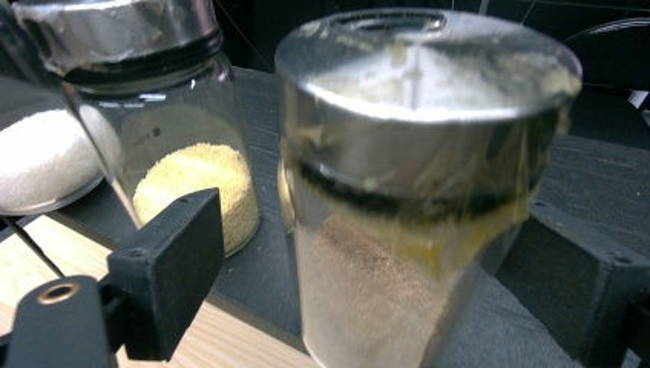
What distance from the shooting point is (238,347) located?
33.6cm

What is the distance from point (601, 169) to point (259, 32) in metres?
1.637

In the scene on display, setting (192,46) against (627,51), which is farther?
(627,51)

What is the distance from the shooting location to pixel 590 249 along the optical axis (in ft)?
0.207

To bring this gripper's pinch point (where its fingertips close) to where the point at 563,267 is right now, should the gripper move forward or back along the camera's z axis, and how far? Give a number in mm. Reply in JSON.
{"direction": "back", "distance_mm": 44}

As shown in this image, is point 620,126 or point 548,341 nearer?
point 548,341

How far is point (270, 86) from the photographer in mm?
288

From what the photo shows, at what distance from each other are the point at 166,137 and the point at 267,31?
5.420 feet

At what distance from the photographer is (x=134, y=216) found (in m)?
0.131

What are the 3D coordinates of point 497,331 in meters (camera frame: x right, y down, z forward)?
(0.066, 0.057, 0.127)

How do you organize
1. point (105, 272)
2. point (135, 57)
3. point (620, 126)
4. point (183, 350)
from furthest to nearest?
1. point (620, 126)
2. point (105, 272)
3. point (183, 350)
4. point (135, 57)

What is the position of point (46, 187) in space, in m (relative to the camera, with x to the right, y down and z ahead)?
(-0.140, 0.002, 0.167)

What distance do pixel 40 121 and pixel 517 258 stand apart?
237mm

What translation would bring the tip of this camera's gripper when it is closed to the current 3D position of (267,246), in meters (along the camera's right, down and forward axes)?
(-0.036, 0.024, 0.048)

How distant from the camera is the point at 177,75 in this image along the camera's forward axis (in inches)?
3.93

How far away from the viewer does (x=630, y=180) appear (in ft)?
0.620

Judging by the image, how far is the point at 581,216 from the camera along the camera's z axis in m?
0.170

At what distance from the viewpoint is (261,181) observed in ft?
0.642

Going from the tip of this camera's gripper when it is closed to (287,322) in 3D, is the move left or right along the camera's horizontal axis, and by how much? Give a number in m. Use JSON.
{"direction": "left", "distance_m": 0.024}

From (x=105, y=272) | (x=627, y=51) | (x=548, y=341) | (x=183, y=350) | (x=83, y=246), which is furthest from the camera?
(x=627, y=51)

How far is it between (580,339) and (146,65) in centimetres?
12.3

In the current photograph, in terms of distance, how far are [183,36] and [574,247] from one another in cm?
11.1

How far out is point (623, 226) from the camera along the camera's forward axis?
6.48 inches

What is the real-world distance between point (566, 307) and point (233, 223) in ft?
0.394

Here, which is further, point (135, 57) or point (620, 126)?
point (620, 126)

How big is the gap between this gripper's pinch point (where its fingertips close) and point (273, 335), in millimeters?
70

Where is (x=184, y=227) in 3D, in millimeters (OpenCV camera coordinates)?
(-30, 9, 71)
